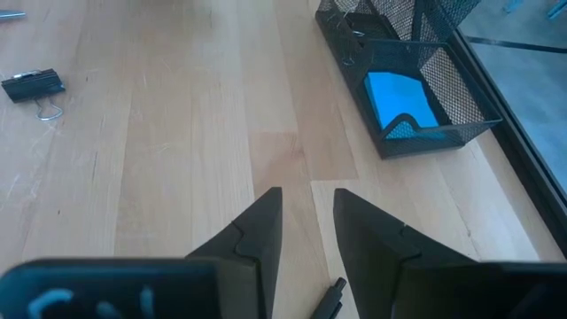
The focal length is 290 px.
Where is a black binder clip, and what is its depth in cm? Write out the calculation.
Location: (36, 84)
Edges: (26, 72), (50, 120)
Apparent size = √((50 - 26)² + (120 - 72)²) = 54 px
Physical size ≈ 3.7 cm
Depth = focal length × physical size / apparent size = 290 × 3.7 / 54 = 19.9 cm
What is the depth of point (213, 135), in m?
0.24
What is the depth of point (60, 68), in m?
0.23
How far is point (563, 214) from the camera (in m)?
0.27
